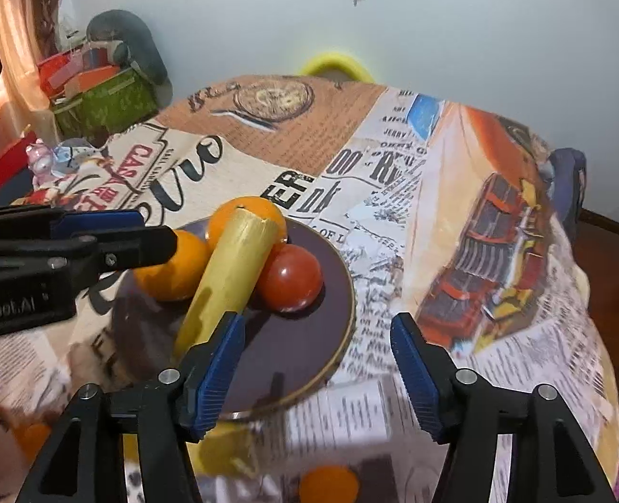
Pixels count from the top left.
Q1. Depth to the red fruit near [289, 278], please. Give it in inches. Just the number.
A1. 7.8

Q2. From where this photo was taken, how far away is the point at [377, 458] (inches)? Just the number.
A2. 5.9

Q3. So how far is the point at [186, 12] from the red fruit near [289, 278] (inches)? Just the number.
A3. 58.0

